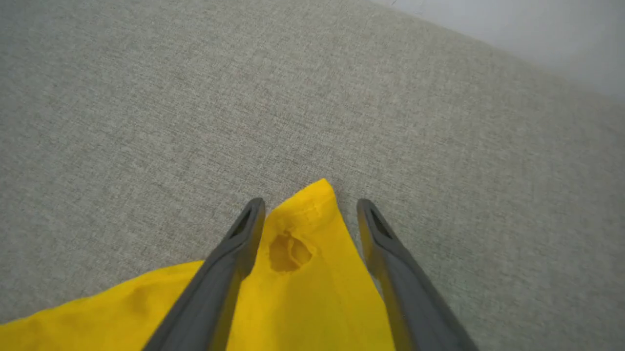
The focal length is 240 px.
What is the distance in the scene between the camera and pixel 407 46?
7.21 inches

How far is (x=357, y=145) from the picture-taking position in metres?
0.147

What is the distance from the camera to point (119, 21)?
0.171 meters

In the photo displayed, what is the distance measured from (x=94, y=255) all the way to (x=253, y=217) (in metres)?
0.090

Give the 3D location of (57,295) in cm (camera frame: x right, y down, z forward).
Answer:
(-12.1, 5.9, 10.9)

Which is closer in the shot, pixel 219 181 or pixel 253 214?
pixel 253 214

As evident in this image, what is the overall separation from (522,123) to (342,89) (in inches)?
5.14

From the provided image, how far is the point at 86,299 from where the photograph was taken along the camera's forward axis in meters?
0.107

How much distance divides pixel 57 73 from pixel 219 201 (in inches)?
5.67

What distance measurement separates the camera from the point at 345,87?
0.534ft

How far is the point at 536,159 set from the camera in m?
0.155

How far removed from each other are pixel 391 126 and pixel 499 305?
11.5cm

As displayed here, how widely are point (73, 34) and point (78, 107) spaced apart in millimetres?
70

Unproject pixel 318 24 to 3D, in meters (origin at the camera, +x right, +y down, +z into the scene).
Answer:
(0.007, -0.117, 0.185)

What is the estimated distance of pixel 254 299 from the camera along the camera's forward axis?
0.350ft

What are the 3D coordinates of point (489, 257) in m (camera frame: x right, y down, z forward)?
(0.099, 0.046, 0.130)

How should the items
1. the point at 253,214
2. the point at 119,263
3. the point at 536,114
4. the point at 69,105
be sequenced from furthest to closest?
the point at 536,114 → the point at 69,105 → the point at 119,263 → the point at 253,214

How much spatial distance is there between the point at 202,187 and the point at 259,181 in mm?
30

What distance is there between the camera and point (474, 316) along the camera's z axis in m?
0.119

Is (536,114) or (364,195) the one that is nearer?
(364,195)

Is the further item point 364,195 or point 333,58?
point 333,58

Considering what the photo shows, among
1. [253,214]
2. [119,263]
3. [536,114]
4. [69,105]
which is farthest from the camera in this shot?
[536,114]

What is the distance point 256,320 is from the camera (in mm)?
103
